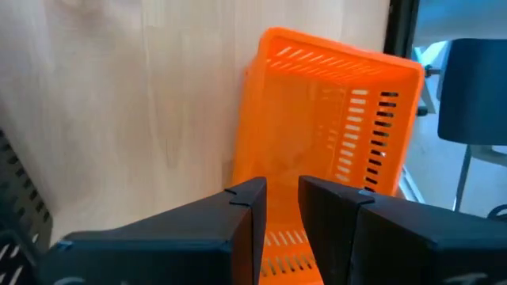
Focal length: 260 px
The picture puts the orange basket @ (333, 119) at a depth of 0.23 m.
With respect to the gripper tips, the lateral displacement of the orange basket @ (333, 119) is 0.06 m right.
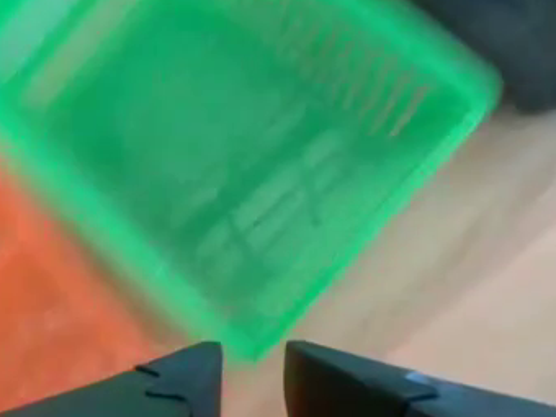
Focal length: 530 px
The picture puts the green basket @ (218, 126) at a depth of 0.23 m.
